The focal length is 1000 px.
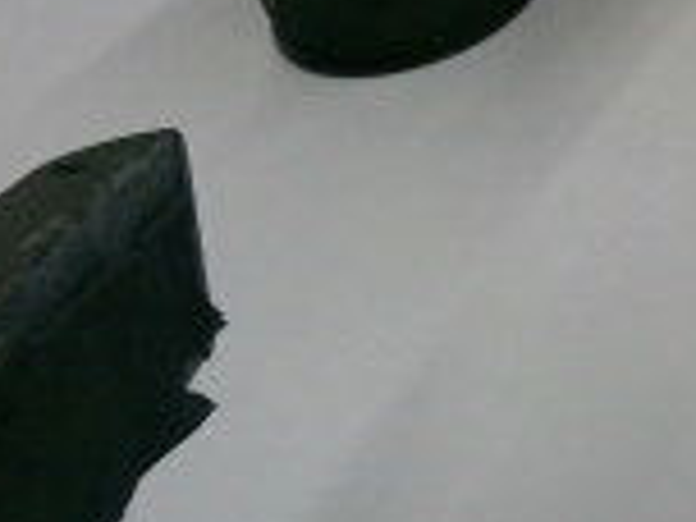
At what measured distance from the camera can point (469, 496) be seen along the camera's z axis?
174mm

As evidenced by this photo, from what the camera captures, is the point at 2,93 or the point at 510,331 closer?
the point at 510,331

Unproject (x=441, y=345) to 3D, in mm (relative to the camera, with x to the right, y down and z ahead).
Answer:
(19, 17, 201)

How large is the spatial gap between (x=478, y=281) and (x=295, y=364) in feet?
0.13

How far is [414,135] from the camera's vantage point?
25.5cm

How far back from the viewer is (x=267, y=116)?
28.2 centimetres

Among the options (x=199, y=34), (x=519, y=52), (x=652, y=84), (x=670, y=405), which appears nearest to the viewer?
(x=670, y=405)

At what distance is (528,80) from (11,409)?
0.20 metres

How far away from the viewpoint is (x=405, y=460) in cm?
18.5

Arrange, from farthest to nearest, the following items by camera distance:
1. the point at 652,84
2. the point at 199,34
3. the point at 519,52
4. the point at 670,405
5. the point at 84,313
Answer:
the point at 199,34 → the point at 519,52 → the point at 652,84 → the point at 670,405 → the point at 84,313

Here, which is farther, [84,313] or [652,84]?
[652,84]

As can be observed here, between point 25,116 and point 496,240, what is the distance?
0.17m

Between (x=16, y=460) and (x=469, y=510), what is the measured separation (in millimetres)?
109

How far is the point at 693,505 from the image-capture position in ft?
0.51

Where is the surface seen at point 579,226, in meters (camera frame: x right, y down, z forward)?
(0.050, -0.007, 0.211)

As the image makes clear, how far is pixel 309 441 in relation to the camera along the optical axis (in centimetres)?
19.6

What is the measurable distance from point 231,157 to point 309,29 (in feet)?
0.13

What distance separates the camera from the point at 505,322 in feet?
0.65

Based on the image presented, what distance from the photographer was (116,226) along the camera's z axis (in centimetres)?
8.7

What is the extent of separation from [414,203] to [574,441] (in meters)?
0.08

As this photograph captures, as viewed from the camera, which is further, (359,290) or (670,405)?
(359,290)

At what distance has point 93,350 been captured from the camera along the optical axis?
8.3 cm

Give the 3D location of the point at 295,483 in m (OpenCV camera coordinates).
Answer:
(-0.009, 0.041, 0.190)
